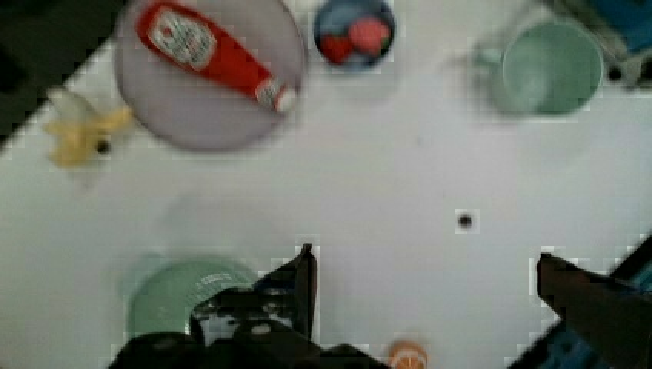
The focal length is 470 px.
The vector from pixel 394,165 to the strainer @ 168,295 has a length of 35.7 cm.
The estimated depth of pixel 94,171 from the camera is 66.1 cm.
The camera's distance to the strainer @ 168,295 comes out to 64.8 cm.
